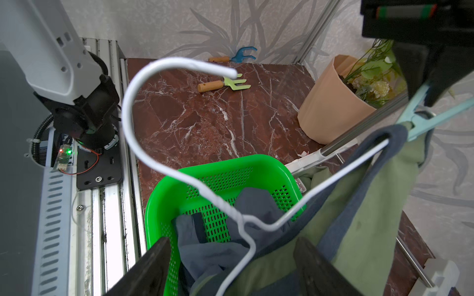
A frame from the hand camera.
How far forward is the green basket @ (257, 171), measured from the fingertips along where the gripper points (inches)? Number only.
9
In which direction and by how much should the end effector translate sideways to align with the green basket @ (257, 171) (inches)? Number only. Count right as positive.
2
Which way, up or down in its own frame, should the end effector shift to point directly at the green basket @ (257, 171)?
down
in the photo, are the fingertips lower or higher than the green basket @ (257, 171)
lower
